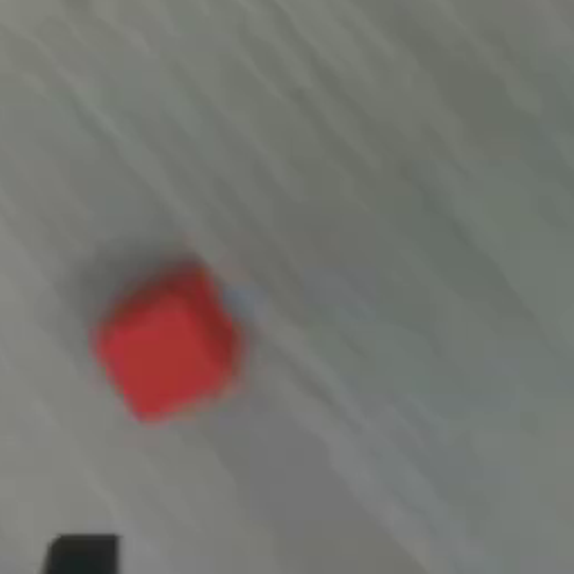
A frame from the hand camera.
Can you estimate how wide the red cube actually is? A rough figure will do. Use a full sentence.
The red cube measures 33 millimeters across.
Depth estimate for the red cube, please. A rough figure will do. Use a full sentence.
The distance from the camera to the red cube is 323 millimeters.
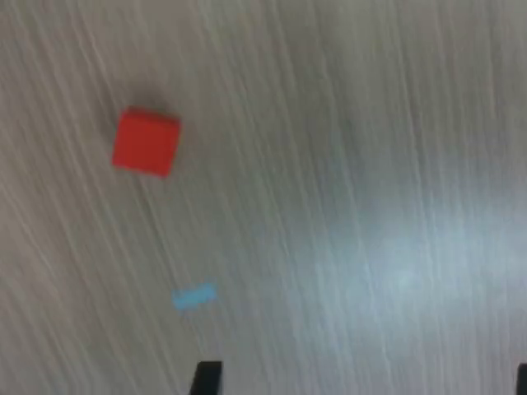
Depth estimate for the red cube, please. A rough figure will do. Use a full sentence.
The distance from the camera to the red cube is 222 millimeters.
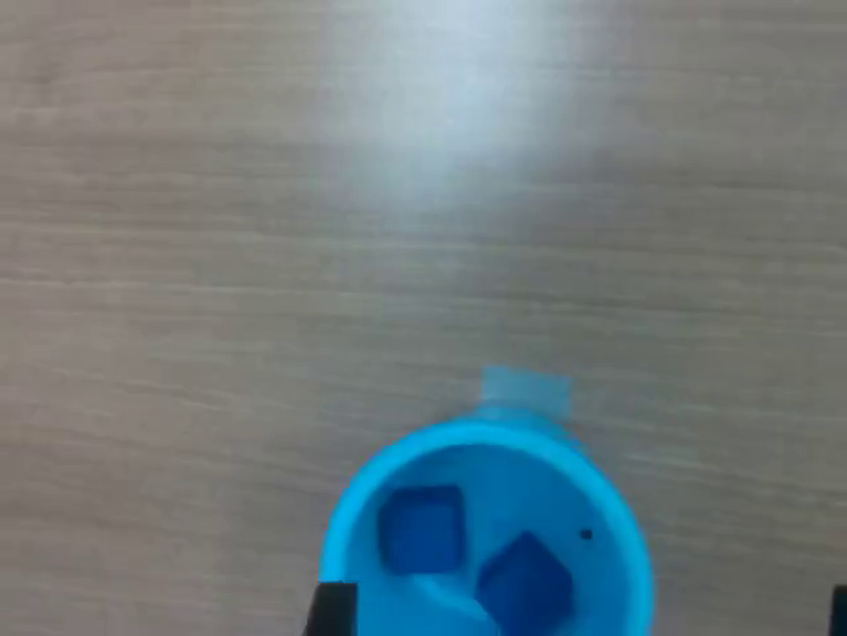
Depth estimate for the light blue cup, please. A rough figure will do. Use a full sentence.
The distance from the camera to the light blue cup is 309 millimeters.
